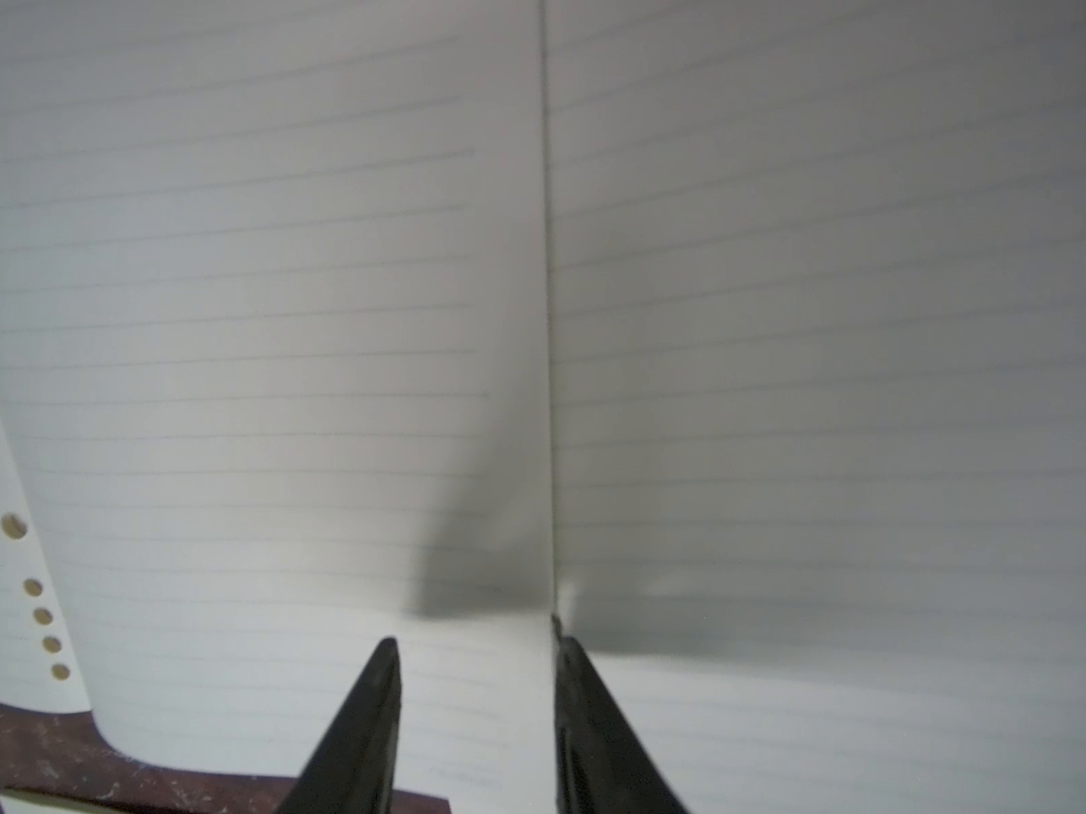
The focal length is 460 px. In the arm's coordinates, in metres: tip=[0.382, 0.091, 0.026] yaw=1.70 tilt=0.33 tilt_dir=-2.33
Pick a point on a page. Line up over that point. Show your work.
Page: at (846, 182)
Going straight down, the gripper lands at: (487, 628)
Gap right in the image ≈ 0.055 m
Gap up in the image ≈ 0.086 m
Image right, in the arm's axes = (cos(yaw), sin(yaw)) = (cos(1.70), sin(1.70)) = (-0.129, 0.992)
Image up, in the arm's axes = (-sin(yaw), cos(yaw)) = (-0.992, -0.129)
Move = gap right · image right + gap up · image up = 0.055 · (-0.129, 0.992) + 0.086 · (-0.992, -0.129) = (-0.092, 0.043) m
Target = tip + move = (0.382, 0.091) + (-0.092, 0.043) = (0.290, 0.134) m
Length of the move = √((-0.092)² + 0.043²) = 0.102 m
Lined up already (within 0.02 m)? 0.102 ≥ 0.02, so no
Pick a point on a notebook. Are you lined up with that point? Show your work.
Notebook: at (352, 323)
Going straight down, the gripper lands at: (487, 628)
Gap right in the image ≈ -0.027 m
Gap up in the image ≈ 0.064 m
Image right, in the arm's axes = (cos(yaw), sin(yaw)) = (cos(1.70), sin(1.70)) = (-0.129, 0.992)
Image up, in the arm's axes = (-sin(yaw), cos(yaw)) = (-0.992, -0.129)
Move = gap right · image right + gap up · image up = -0.027 · (-0.129, 0.992) + 0.064 · (-0.992, -0.129) = (-0.060, -0.035) m
Target = tip + move = (0.382, 0.091) + (-0.060, -0.035) = (0.322, 0.056) m
Length of the move = √((-0.060)² + (-0.035)²) = 0.069 m
Lined up (within 0.02 m)? 0.069 ≥ 0.02, so no
